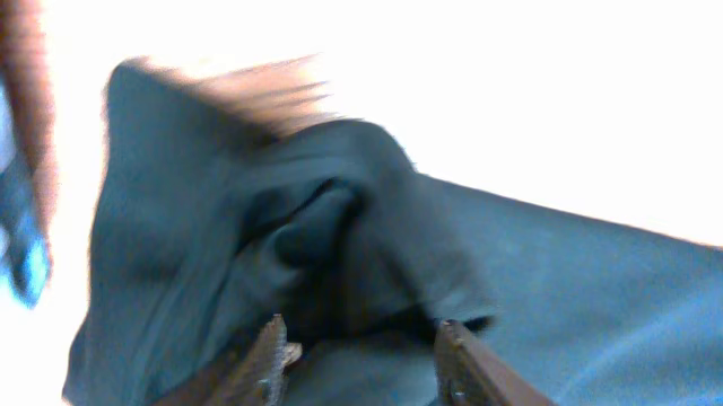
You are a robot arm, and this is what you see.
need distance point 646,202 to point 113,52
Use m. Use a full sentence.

A straight line from point 646,202 to point 113,52 would be 0.273 meters long.

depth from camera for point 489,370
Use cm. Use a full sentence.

The distance from the camera to point 489,370 is 6.5 centimeters.

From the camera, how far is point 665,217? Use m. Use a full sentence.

Along the camera's viewing axis, point 665,217 is 0.197 meters out.

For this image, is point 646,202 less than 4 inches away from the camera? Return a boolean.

False

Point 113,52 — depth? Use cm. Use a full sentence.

From the lens, point 113,52 is about 16.2 centimeters away.

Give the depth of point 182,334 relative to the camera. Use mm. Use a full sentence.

In this image, the depth of point 182,334 is roughly 187 millimeters.

